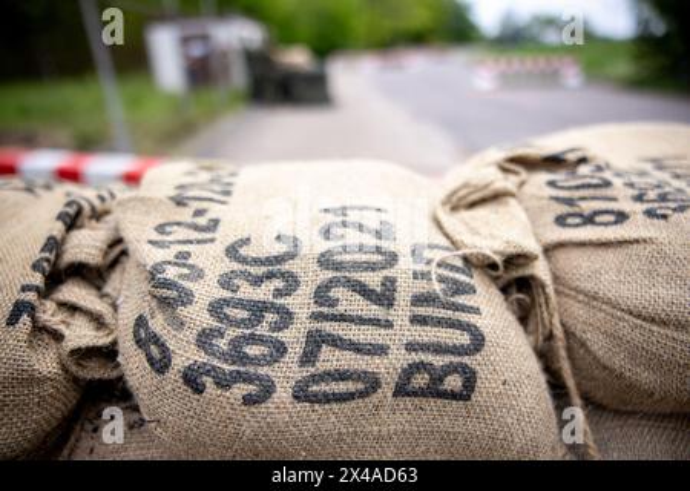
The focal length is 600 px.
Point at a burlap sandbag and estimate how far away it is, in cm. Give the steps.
Location: (319, 321)
Opposite edges: (129, 253), (549, 401)
Size in the image = sqrt((549 - 129)**2 + (401 - 253)**2) = 445 px
True size ~ 45.0 cm
Distance from the camera = focal length * true size / size in the image = 600 * 45.0 / 445 = 60.7 cm
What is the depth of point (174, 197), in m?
0.653
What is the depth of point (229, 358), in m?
0.596
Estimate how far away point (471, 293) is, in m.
0.613
